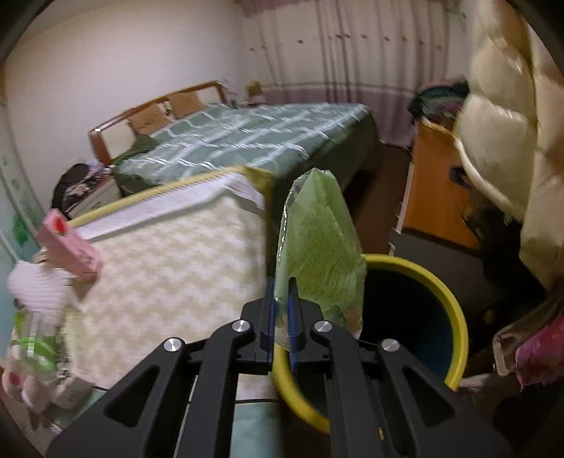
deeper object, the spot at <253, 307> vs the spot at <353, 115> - The spot at <353, 115>
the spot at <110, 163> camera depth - 1.713 metres
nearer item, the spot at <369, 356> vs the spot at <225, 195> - The spot at <369, 356>
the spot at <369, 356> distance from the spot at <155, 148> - 2.003 metres
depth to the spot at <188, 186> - 0.382 metres
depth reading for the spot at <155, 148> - 1.555 metres
